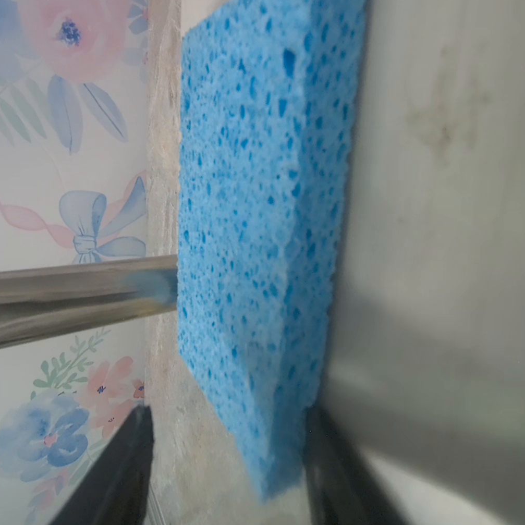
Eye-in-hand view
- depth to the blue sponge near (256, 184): 0.09 meters
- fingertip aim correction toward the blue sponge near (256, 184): 0.01 meters to the right; 0.06 meters up
